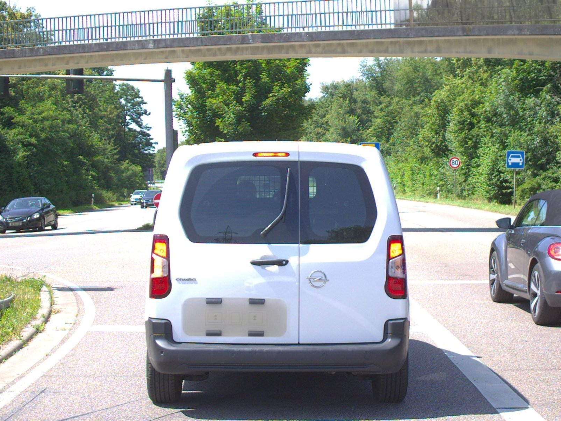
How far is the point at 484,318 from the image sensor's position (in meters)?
13.8

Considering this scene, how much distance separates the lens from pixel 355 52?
126 feet

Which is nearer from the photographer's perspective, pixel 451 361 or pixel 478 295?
pixel 451 361

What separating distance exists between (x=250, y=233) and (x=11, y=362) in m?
2.48

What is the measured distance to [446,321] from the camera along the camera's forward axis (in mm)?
13422

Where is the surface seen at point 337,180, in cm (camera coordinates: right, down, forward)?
(37, -19, 789)

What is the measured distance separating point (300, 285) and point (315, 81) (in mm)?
42449

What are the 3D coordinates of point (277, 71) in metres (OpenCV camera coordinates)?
(-0.11, -5.70, 49.41)

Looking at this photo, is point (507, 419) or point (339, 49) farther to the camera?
point (339, 49)

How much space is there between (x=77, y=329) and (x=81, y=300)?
3479 millimetres

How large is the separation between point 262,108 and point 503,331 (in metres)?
37.8

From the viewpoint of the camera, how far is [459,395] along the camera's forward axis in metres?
8.64

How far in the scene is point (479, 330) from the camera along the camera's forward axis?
12567 mm

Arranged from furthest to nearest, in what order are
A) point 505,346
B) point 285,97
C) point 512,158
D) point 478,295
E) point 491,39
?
point 512,158, point 285,97, point 491,39, point 478,295, point 505,346

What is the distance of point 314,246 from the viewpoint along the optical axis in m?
7.78

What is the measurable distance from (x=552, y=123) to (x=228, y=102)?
17.6m

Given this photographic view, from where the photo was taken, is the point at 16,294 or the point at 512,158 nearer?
the point at 16,294

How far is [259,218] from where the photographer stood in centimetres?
865

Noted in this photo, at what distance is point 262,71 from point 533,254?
3642 cm

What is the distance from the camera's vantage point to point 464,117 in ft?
237

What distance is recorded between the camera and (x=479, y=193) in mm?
75774

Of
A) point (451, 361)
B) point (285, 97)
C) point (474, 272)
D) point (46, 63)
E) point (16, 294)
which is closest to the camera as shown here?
point (451, 361)

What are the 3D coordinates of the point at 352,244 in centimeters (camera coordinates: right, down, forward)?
(46, 21, 776)
